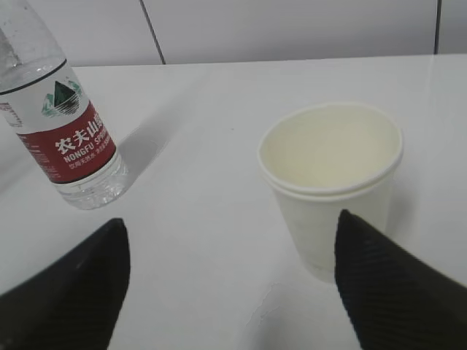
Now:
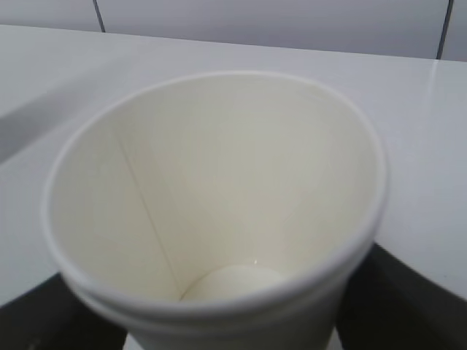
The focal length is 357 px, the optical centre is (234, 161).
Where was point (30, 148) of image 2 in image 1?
[157, 158]
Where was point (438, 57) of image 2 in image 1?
[435, 51]
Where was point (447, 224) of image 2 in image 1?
[441, 167]
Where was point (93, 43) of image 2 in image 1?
[161, 74]
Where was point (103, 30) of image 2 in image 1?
[164, 62]
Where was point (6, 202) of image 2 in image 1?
[162, 191]
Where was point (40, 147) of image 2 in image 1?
[164, 156]
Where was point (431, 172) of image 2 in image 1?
[431, 137]
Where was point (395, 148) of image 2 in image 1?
[406, 125]
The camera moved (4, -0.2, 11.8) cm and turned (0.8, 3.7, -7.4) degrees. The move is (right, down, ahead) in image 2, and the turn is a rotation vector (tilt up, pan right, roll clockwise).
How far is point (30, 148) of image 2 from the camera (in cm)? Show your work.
In image 1: (157, 158)
Lens distortion: small
With the camera's turn undone = (157, 158) rotated by (-0.8, -3.7, 7.4) degrees = (133, 151)
Disparity in x = 133 - 30 = 103 px
Pixels from centre = 133 - 234 = -101 px
Depth = (focal length · move right - pixels from centre · move ahead) / disparity = (357 · 4 - (-101) · 11.8) / 103 = (1428 - (-1191.8)) / 103 = 2619.8 / 103 = 25.4 cm
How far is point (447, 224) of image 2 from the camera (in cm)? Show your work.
In image 1: (441, 167)
Lens distortion: small
With the camera's turn undone = (441, 167) rotated by (-0.8, -3.7, 7.4) degrees = (409, 196)
Disparity in x = 409 - 447 = -38 px
Pixels from centre = 409 - 234 = 175 px
Depth = (focal length · move right - pixels from centre · move ahead) / disparity = (357 · 4 - 175 · 11.8) / (-38) = (1428 - 2065) / (-38) = -637 / (-38) = 16.8 cm
